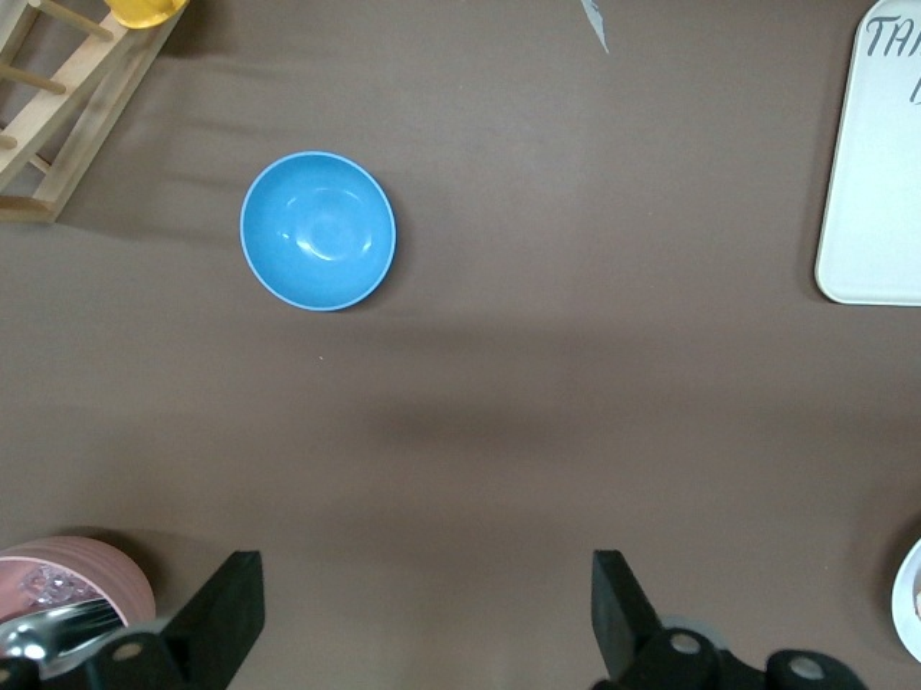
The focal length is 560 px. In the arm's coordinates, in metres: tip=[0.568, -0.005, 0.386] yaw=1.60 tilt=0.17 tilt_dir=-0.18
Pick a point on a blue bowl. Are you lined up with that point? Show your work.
Blue bowl: at (318, 229)
Going straight down, the gripper lands at: (468, 312)
Error right in the image ~ -0.139 m
Error up in the image ~ 0.082 m
Image right, in the arm's axes = (cos(yaw), sin(yaw)) = (cos(1.60), sin(1.60)) = (-0.029, 1.000)
Image up, in the arm's axes = (-sin(yaw), cos(yaw)) = (-1.000, -0.029)
Move = error right * image right + error up * image up = -0.139 * (-0.029, 1.000) + 0.082 * (-1.000, -0.029) = (-0.078, -0.141) m
Target = tip + move = (0.568, -0.005) + (-0.078, -0.141) = (0.490, -0.146) m
Length of the move = sqrt((-0.078)**2 + (-0.141)**2) = 0.161 m
Lined up (within 0.02 m)? 0.161 >= 0.02, so no
